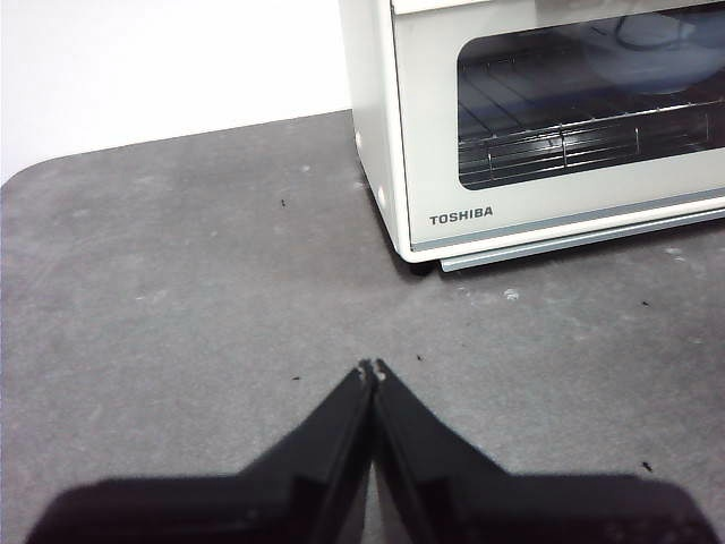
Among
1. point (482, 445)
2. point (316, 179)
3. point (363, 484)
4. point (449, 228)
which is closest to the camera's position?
point (363, 484)

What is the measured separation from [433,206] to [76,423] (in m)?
0.242

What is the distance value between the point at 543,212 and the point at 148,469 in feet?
0.898

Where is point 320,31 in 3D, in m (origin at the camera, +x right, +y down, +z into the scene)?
(-0.064, -0.304, 0.651)

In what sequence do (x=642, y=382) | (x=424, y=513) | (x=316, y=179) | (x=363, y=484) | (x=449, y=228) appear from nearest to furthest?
1. (x=424, y=513)
2. (x=363, y=484)
3. (x=642, y=382)
4. (x=449, y=228)
5. (x=316, y=179)

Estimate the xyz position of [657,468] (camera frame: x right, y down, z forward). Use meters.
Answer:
(0.126, 0.087, 0.228)

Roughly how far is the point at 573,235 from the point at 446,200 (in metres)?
0.097

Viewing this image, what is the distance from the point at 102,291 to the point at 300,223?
0.550 ft

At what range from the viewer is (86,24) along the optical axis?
0.601m

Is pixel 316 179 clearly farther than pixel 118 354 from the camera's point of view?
Yes

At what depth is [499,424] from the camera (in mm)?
258

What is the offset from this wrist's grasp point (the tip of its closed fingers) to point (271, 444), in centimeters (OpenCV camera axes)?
(-5.2, 5.8, 13.9)

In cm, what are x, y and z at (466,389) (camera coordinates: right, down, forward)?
(5.1, 6.3, 27.8)

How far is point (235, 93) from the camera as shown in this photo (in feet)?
2.207

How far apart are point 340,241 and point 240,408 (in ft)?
0.587

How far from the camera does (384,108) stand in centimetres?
28.9

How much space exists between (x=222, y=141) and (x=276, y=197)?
0.215 metres

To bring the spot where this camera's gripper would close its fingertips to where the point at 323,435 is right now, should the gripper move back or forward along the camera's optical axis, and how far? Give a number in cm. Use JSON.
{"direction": "back", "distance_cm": 3.3}

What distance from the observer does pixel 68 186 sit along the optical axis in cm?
59.9

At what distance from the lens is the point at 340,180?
1.729ft

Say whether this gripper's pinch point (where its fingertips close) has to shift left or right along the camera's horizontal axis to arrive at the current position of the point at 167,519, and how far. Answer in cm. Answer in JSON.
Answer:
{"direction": "left", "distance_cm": 2.1}

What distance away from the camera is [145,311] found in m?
0.373

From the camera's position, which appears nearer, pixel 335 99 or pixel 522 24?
pixel 522 24

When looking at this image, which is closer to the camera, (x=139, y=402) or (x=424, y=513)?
(x=424, y=513)

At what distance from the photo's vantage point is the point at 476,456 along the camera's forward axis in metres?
0.083

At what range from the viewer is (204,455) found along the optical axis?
0.263m

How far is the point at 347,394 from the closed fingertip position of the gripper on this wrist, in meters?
0.018
